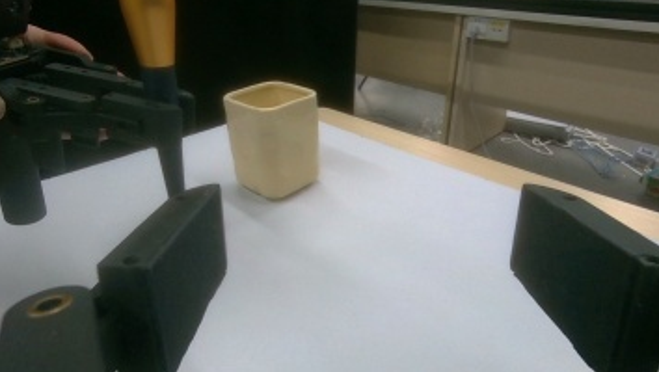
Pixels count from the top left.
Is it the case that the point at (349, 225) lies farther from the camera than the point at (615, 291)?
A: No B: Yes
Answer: B
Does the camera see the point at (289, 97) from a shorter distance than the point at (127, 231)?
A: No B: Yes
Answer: A
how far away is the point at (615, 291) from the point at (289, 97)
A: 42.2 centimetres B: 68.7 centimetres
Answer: A
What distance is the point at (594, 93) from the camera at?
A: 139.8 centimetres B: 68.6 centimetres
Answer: A
